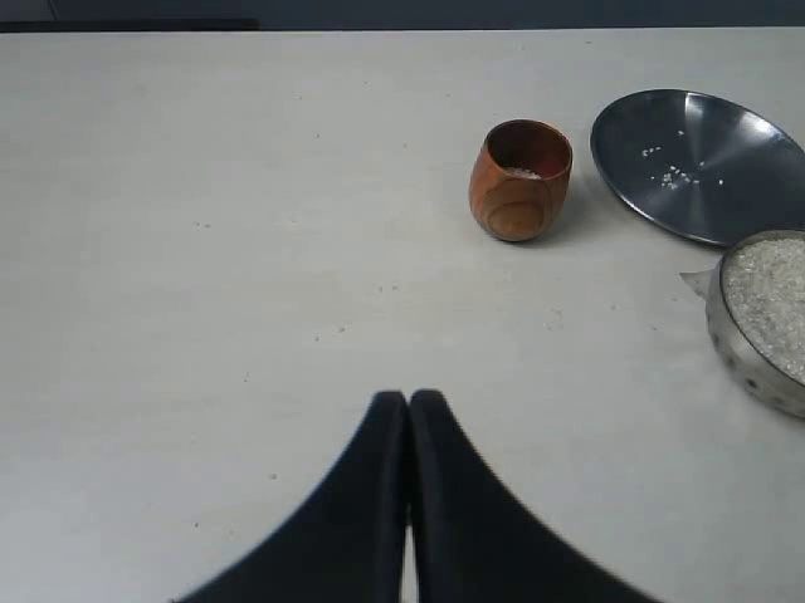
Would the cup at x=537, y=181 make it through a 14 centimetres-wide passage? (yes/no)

yes

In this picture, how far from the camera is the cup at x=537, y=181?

43.9 centimetres

